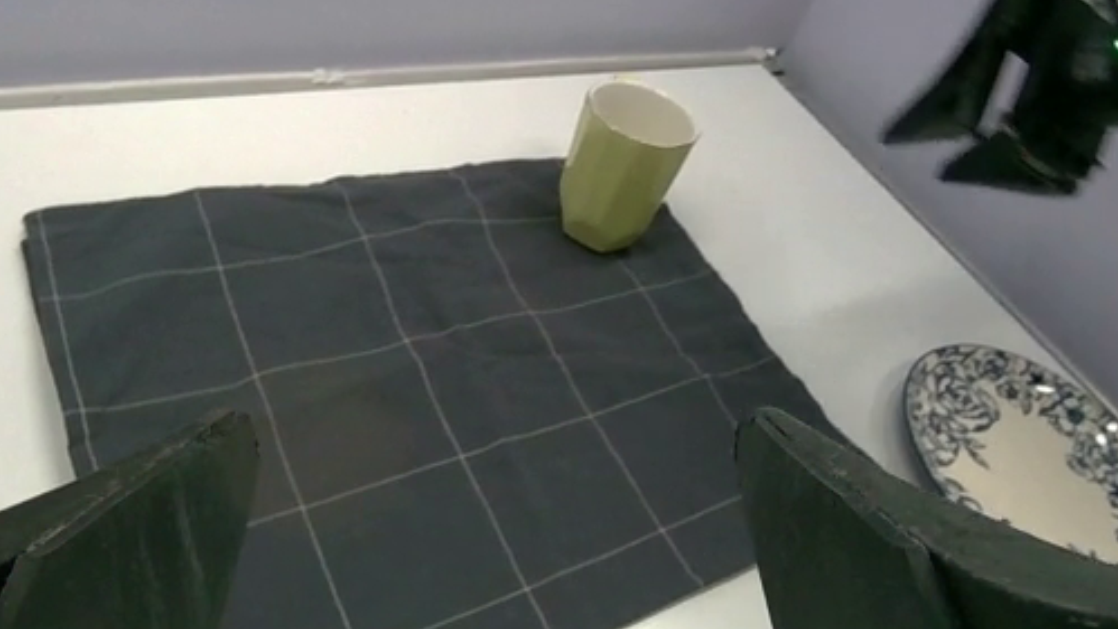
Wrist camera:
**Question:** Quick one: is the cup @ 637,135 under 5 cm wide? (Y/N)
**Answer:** N

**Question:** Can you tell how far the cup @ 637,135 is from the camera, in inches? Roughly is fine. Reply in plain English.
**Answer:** From where the picture was taken, the cup @ 637,135 is about 25 in away.

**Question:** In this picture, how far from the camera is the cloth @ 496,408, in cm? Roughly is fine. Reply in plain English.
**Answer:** The estimated depth of the cloth @ 496,408 from the camera is 54 cm.

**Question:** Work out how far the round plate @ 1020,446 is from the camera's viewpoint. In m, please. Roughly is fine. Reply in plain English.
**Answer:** The round plate @ 1020,446 has a depth from the camera of 0.65 m.

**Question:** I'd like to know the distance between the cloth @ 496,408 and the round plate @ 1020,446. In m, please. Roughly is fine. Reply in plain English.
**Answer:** The cloth @ 496,408 and the round plate @ 1020,446 are 0.40 m apart.

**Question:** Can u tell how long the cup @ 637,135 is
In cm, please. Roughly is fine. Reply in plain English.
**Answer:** The maximum extent of the cup @ 637,135 is roughly 12 cm.

